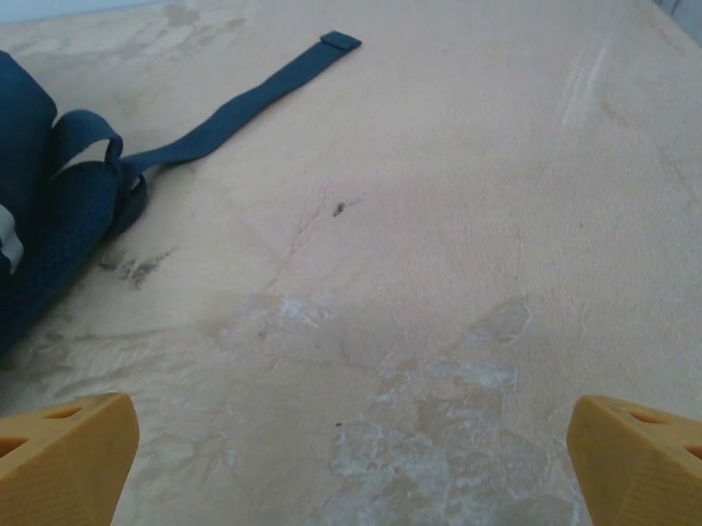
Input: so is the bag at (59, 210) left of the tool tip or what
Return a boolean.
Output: True
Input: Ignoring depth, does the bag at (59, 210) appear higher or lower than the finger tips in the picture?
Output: Higher.
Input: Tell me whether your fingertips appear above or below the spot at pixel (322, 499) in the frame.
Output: Above.
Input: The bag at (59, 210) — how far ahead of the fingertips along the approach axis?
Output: ~11 cm.
